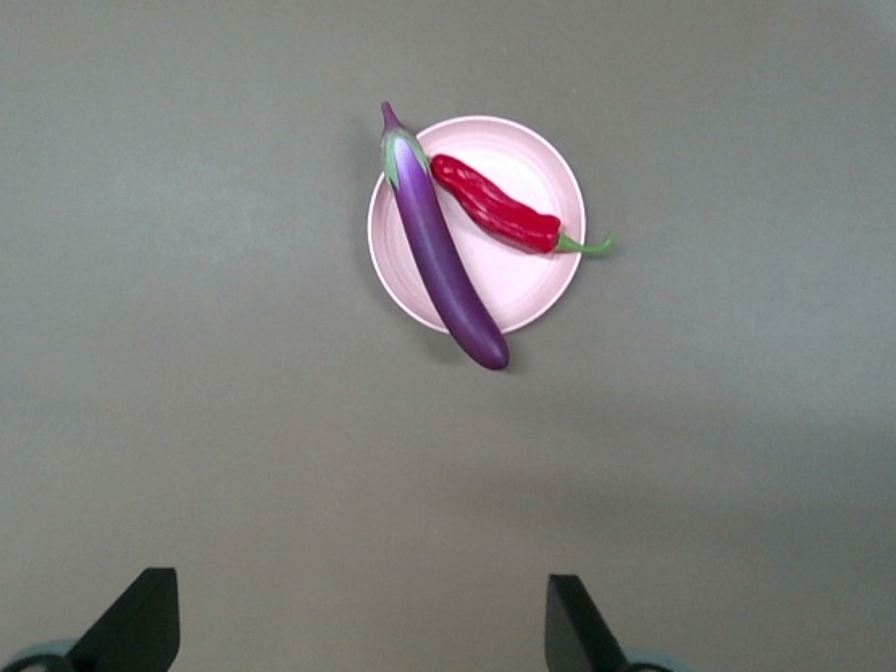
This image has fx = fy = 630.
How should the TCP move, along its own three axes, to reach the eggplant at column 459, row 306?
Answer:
Right by 2.3 inches; up by 3.4 inches; forward by 15.3 inches
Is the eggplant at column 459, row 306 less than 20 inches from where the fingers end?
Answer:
Yes
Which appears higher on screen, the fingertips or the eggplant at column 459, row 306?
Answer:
The eggplant at column 459, row 306
